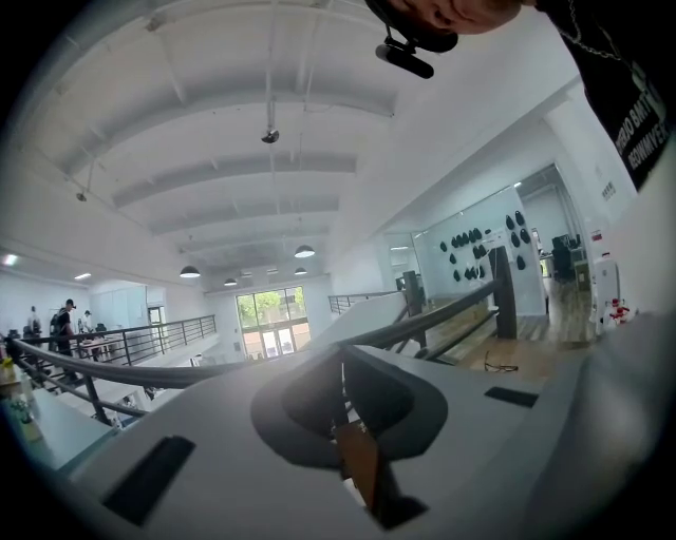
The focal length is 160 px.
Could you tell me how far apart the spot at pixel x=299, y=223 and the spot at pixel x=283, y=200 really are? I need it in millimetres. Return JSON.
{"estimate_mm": 1020}
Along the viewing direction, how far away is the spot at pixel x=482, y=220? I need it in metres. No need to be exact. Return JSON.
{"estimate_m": 2.44}
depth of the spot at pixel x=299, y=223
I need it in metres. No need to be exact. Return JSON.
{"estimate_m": 4.66}
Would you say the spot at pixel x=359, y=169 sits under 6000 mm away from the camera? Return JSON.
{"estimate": true}
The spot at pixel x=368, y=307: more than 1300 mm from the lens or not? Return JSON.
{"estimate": true}
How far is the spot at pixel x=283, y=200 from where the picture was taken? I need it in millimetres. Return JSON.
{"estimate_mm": 3713}
